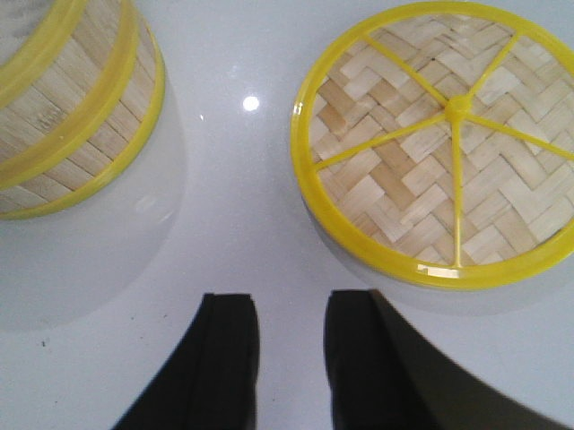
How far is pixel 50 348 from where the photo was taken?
31.2 centimetres

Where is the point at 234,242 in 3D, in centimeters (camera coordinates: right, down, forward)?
(-3.6, 2.7, 32.2)

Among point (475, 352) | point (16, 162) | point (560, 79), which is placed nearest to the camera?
point (16, 162)

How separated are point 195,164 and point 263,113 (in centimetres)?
6.7

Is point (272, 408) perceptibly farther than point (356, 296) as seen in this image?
Yes

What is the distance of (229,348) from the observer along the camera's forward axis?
89 millimetres

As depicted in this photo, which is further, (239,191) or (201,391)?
(239,191)

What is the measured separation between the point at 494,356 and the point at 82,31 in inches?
12.54

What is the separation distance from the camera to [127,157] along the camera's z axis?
339 mm

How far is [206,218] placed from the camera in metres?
0.330

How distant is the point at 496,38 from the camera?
319 mm

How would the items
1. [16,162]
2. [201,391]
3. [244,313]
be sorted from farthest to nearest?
[16,162], [244,313], [201,391]

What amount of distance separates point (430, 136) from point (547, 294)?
0.421 ft

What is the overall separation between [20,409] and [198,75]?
277 mm

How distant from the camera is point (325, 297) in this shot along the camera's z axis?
11.98 inches

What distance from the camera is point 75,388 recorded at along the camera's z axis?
301 millimetres

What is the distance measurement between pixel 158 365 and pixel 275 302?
90 millimetres

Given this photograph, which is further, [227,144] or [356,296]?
[227,144]

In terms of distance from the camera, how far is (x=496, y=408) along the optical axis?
0.069 m

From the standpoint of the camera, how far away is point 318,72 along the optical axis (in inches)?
13.16

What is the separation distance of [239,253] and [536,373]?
0.679 feet

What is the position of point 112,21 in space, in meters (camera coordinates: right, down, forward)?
(-0.109, -0.117, 0.285)

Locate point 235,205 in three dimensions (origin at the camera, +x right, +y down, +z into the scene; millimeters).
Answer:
(-36, 1, 331)
